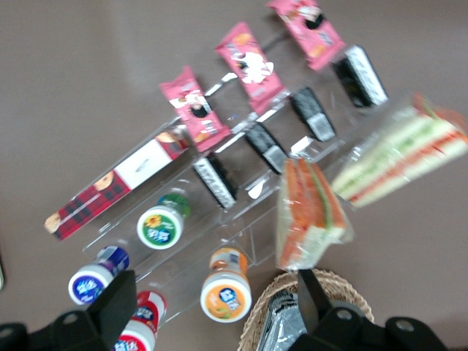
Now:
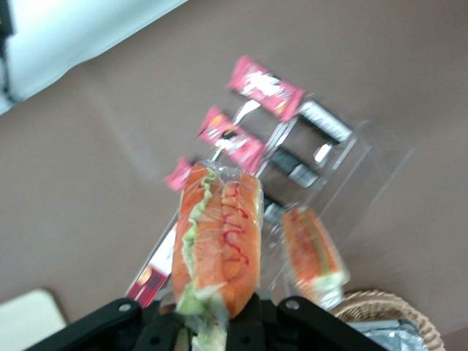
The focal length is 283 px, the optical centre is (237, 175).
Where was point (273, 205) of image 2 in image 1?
[276, 148]
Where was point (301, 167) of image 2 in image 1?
[322, 117]
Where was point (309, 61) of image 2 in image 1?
[357, 17]
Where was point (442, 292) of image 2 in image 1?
[387, 291]
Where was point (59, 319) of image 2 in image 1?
out of view
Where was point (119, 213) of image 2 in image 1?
[91, 109]
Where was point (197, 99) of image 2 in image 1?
[224, 11]
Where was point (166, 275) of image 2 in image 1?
[130, 188]
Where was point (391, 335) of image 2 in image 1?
hidden
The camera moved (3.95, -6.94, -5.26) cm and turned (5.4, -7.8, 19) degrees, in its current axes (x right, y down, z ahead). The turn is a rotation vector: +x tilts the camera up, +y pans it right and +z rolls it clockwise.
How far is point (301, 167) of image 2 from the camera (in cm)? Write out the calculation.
In image 1: (322, 117)
Lens distortion: small
With the camera's turn undone = (322, 117) rotated by (-5.4, 7.8, -19) degrees = (343, 110)
Disparity in y = 110 - 167 = -57 px
Pixels from centre = 110 - 175 = -65 px
Depth = (focal length * move down - pixels from centre * move ahead) / disparity = (283 * (-6.94) - (-65) * (-5.26)) / (-57) = (-1964.02 - 341.9) / (-57) = -2305.92 / (-57) = 40.5 cm
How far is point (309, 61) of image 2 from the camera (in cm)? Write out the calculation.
In image 1: (357, 17)
Lens distortion: small
With the camera's turn undone = (357, 17) rotated by (-5.4, 7.8, -19) degrees = (341, 6)
Disparity in y = 6 - 61 = -55 px
Pixels from centre = 6 - 175 = -169 px
Depth = (focal length * move down - pixels from centre * move ahead) / disparity = (283 * (-6.94) - (-169) * (-5.26)) / (-55) = (-1964.02 - 888.94) / (-55) = -2852.96 / (-55) = 51.9 cm
